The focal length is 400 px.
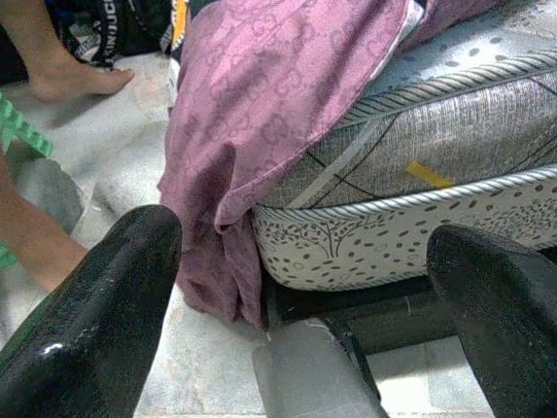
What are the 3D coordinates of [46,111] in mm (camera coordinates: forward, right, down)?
(985, -577, -242)

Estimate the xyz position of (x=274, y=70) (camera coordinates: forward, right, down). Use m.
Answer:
(0.206, -0.002, -0.072)

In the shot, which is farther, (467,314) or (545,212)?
(545,212)

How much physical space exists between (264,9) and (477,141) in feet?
0.497

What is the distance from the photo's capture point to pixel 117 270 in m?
0.066

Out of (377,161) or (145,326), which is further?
(377,161)

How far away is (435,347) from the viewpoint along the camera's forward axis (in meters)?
0.530

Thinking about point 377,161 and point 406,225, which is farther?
point 406,225

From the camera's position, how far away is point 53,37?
798 millimetres

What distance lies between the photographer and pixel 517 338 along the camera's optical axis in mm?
67

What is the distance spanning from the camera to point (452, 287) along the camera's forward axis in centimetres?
9.1

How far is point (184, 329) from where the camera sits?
616mm

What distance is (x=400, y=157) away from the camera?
234 mm

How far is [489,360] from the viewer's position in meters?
0.076

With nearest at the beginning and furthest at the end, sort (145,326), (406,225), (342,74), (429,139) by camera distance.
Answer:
1. (145,326)
2. (342,74)
3. (429,139)
4. (406,225)

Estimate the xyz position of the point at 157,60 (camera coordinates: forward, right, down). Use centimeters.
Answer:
(102.6, -31.2, -38.3)

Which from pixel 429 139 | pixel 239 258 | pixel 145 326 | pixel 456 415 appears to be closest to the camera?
pixel 145 326

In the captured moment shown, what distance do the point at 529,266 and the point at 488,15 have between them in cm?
23.3

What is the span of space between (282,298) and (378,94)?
22.5 cm

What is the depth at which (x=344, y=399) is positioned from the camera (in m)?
0.213

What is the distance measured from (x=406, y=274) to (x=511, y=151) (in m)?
0.148

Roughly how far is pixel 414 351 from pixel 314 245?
0.333m

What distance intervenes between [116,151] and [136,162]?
6.9cm
